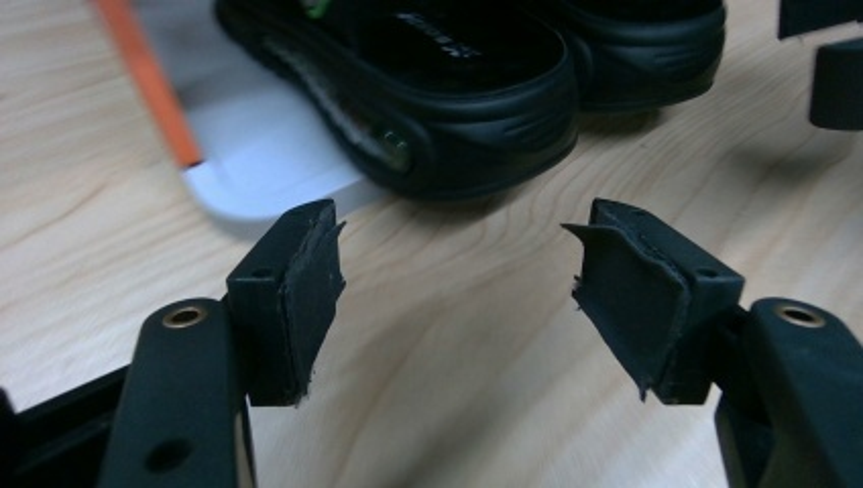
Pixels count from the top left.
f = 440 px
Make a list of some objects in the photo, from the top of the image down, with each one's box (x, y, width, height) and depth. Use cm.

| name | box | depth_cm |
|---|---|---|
| black clog shoe | [531, 0, 196, 112] | 13.6 |
| white plastic board | [132, 0, 253, 228] | 14.2 |

